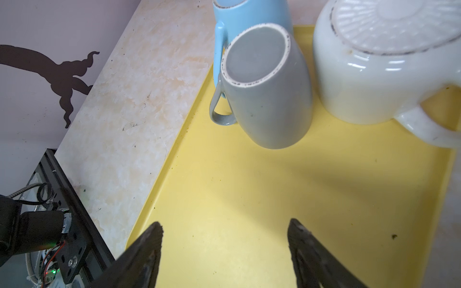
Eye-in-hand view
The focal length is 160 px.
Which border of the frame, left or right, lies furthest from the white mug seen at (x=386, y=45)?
left
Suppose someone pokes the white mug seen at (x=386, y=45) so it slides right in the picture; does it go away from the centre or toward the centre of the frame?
away from the centre
